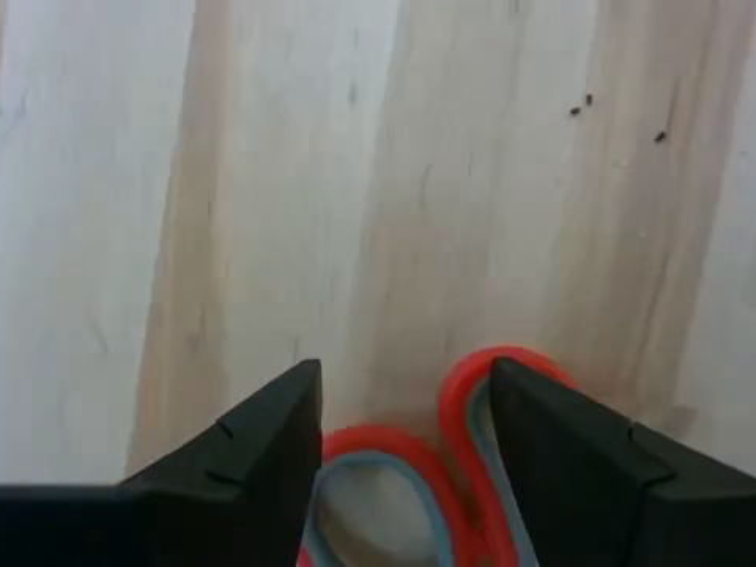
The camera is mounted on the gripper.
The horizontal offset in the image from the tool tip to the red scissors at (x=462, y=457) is 12 millimeters to the right.
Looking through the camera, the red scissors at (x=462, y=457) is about 113 millimeters away.
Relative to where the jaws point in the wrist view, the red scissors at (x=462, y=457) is 19 millimeters down.
